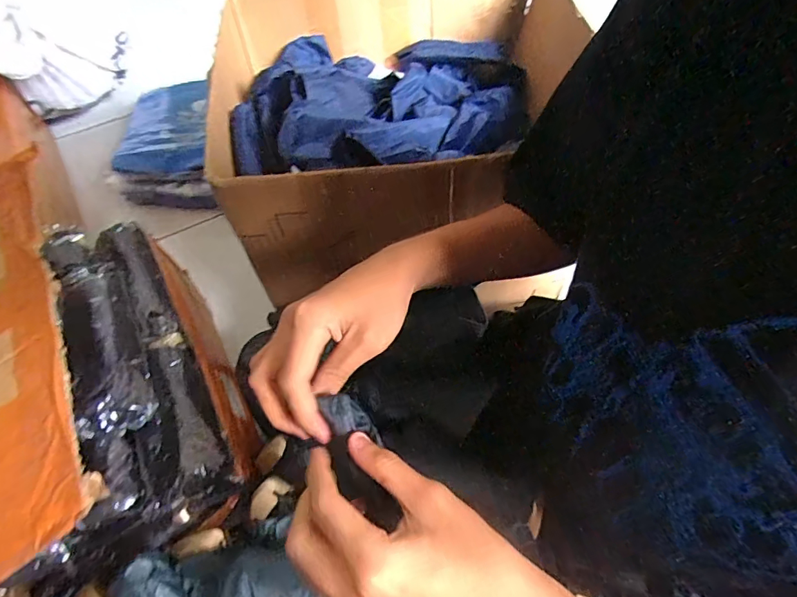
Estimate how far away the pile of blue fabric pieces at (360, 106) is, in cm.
60.4
